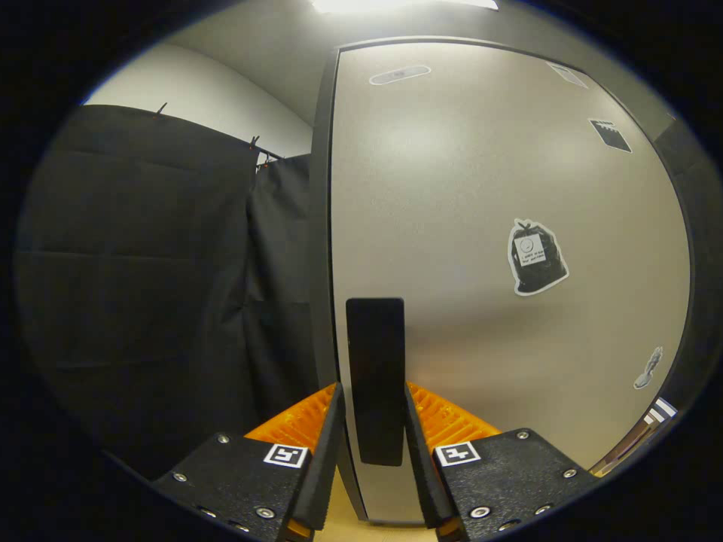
How far is the point at (523, 352) to the closed beige cabinet door at (490, 188)?
Answer:
125mm.
How distant is the point at (224, 193) from the handle at (375, 376)?
Answer:
647mm.
For this image, determine the depth of the point at (531, 276).
Answer:
125mm.
Give the depth of the handle at (375, 376) relative to the camera.
Answer:
126mm.
Work out whether the point at (523, 352) or the point at (224, 193) is the more distant one.
Answer:
The point at (224, 193).
Tell me how far into the scene the closed beige cabinet door at (490, 188) sits, measured from the camera.
Answer:
134mm.
